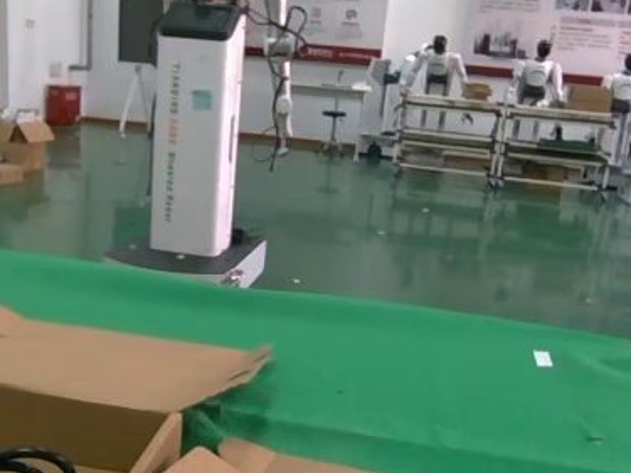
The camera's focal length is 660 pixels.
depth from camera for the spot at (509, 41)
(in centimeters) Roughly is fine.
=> Roughly 631 centimeters
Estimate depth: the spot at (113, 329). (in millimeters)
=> Roughly 692 millimeters
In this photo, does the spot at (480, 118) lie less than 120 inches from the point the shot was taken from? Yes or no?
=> No
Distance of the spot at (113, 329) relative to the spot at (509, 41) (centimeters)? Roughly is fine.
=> Roughly 628 centimeters
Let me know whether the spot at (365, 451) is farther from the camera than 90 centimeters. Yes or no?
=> No
